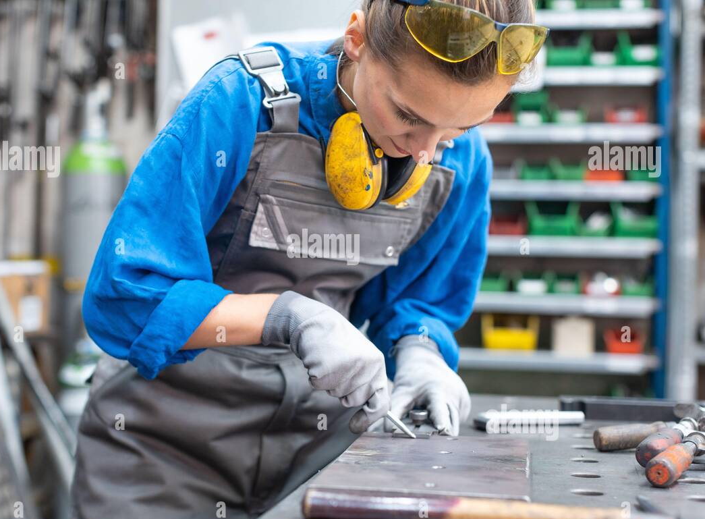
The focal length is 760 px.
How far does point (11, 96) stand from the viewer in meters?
3.82

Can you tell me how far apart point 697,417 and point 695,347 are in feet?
8.30

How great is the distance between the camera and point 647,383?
12.3ft

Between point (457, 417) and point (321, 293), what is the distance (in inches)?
12.0

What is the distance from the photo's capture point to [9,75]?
12.3 feet

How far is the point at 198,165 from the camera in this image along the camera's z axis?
1.05 metres

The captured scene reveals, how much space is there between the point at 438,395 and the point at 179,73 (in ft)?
7.91

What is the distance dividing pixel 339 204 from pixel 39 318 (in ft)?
7.44

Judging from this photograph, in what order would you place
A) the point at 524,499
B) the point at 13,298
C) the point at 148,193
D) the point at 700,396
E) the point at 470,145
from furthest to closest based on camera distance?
1. the point at 700,396
2. the point at 13,298
3. the point at 470,145
4. the point at 148,193
5. the point at 524,499

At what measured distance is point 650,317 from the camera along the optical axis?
3.74 metres

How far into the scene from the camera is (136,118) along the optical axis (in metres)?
3.86

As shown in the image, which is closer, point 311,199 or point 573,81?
point 311,199

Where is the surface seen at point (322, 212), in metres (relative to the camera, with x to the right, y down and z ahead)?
(-0.05, -0.07, 1.21)

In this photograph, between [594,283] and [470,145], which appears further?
[594,283]

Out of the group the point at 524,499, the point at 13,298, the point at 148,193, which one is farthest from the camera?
the point at 13,298

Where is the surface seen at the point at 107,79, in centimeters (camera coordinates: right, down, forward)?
(-121, -89, 374)

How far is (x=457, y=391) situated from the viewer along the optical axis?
1.29 meters

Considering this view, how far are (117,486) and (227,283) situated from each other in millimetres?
371

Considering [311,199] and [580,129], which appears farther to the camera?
[580,129]

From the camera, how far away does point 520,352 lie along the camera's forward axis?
11.6 feet

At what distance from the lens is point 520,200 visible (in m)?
3.89

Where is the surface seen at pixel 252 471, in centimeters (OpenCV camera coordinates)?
(-17, 35, 126)

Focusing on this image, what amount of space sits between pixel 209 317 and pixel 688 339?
2.96 metres
